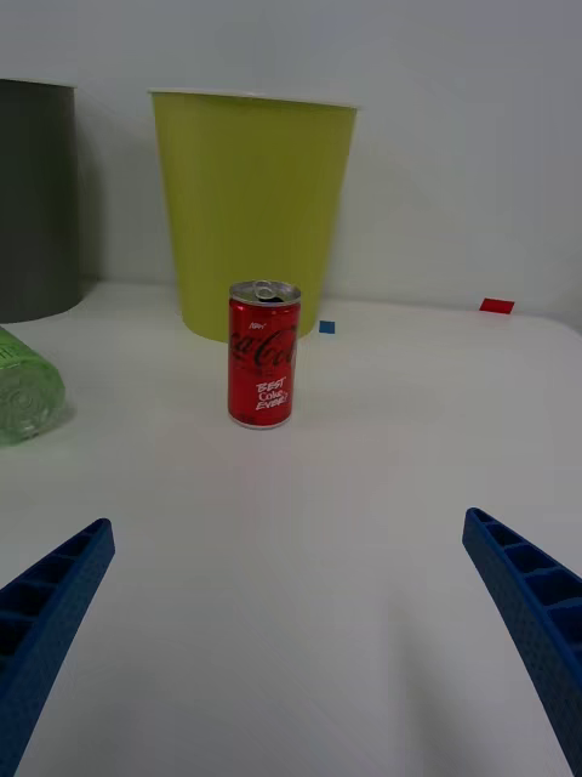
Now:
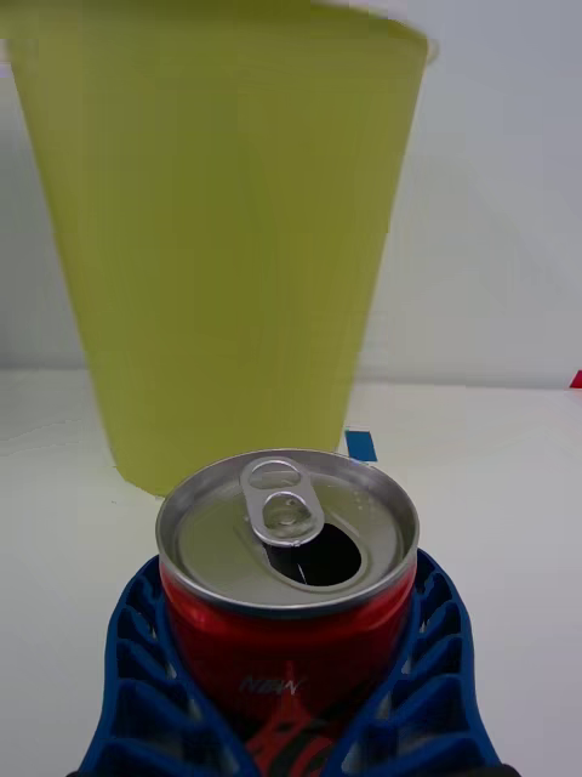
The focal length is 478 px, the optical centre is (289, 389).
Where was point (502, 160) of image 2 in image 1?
[424, 156]
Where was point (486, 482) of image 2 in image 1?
[395, 345]
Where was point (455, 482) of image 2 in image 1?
[377, 344]
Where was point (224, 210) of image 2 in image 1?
[251, 186]
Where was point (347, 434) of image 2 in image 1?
[320, 322]
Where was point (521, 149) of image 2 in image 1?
[435, 149]
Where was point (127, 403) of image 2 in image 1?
[198, 285]
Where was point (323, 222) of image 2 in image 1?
[296, 193]
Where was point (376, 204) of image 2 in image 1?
[326, 184]
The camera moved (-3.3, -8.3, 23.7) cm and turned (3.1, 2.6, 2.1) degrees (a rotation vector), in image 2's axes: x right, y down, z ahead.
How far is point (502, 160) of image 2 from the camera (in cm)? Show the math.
In image 1: (424, 156)
Lens distortion: small
With the camera's turn undone = (424, 156) rotated by (-3.1, -2.6, -2.1) degrees = (390, 185)
Shift in x = 390 − 502 = -112 px
Pixels from centre = 390 − 289 = 101 px
Depth = (focal length × move right − pixels from centre × move ahead) / shift = (478 × (-3.3) − 101 × 23.7) / (-112) = (-1577.4 − 2393.7) / (-112) = -3971.1 / (-112) = 35.5 cm
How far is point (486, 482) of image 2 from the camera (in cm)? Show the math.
In image 1: (395, 345)
Lens distortion: small
With the camera's turn undone = (395, 345) rotated by (-3.1, -2.6, -2.1) degrees = (371, 368)
Shift in x = 371 − 486 = -115 px
Pixels from centre = 371 − 289 = 82 px
Depth = (focal length × move right − pixels from centre × move ahead) / shift = (478 × (-3.3) − 82 × 23.7) / (-115) = (-1577.4 − 1943.4) / (-115) = -3520.8 / (-115) = 30.6 cm
